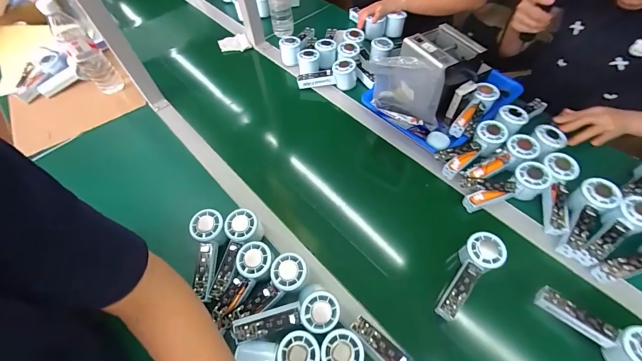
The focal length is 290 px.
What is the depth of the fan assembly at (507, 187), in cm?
56.5
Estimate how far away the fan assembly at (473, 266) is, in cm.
47.4
